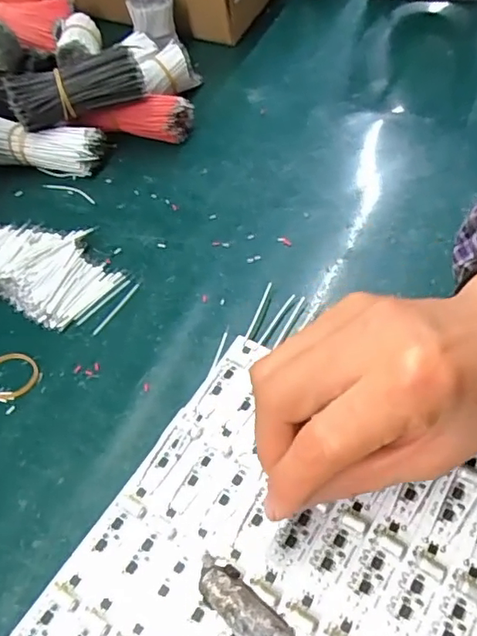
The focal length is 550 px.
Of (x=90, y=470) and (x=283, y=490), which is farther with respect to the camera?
(x=90, y=470)

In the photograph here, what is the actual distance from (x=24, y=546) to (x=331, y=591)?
13.9cm

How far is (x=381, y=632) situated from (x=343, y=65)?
16.61 inches

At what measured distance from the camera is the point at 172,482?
0.857ft

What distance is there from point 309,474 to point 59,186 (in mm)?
305

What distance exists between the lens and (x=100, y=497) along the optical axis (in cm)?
26.0

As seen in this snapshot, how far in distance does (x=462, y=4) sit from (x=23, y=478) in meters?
0.516

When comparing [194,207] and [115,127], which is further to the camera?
[115,127]

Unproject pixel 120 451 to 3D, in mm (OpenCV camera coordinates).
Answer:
(-59, 67, 275)

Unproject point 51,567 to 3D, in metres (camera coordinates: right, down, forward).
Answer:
(-0.083, 0.111, 0.242)

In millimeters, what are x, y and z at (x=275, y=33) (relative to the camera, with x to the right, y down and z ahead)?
(33, -249, 500)

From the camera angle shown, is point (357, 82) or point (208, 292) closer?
point (208, 292)

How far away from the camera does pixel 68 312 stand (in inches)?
13.06

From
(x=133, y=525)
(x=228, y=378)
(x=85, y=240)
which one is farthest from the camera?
(x=85, y=240)

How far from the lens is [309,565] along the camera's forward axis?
23.4 centimetres

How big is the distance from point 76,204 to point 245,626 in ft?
1.020

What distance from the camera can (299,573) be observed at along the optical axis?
9.14 inches

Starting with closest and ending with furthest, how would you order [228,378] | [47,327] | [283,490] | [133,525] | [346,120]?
[283,490] → [133,525] → [228,378] → [47,327] → [346,120]

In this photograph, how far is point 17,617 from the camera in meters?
0.231

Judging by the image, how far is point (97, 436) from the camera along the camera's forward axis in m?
0.282

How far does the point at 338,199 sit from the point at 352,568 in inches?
9.20

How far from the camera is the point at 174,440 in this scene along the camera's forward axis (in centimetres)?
27.4

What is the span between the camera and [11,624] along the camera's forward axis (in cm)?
22.9
